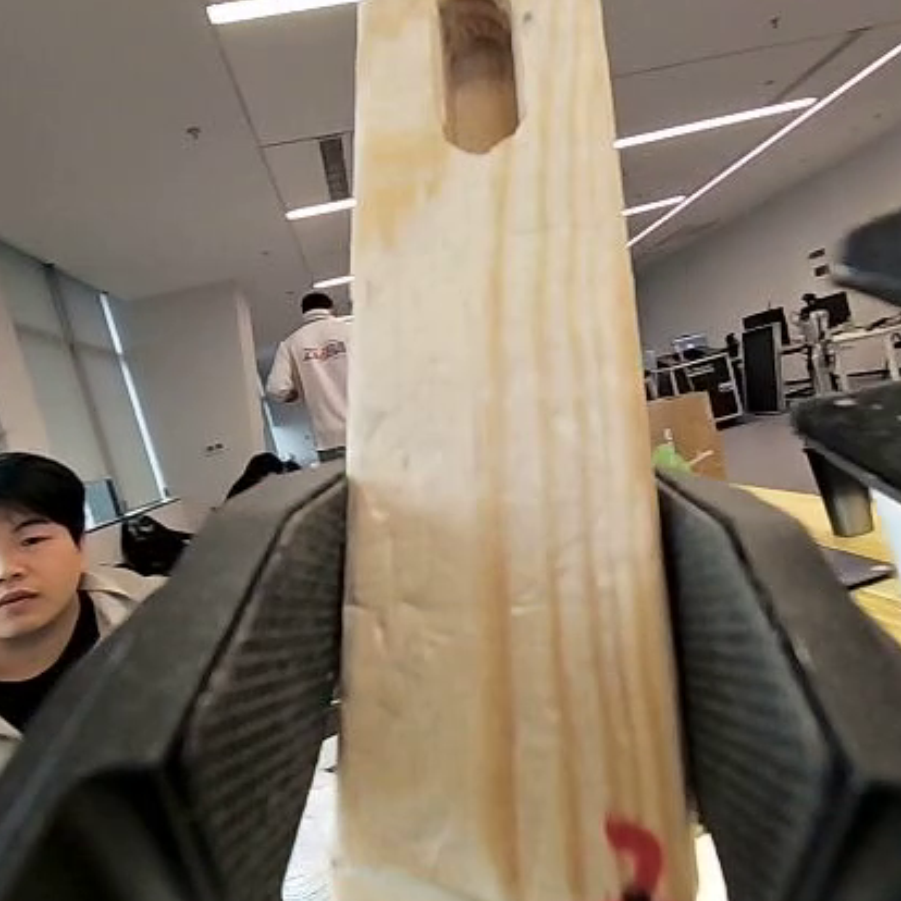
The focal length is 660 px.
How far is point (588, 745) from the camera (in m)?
0.070
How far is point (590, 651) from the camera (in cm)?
7.3
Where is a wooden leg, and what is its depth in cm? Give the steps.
Pixel: (488, 362)
Edge pixels: (349, 446), (649, 446)
Span in the image = 649 − 349 = 300 px
True span ≈ 3.7 cm
Distance = focal length × true span ÷ span in the image = 660 × 3.7 ÷ 300 = 8.1 cm
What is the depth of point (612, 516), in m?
0.077
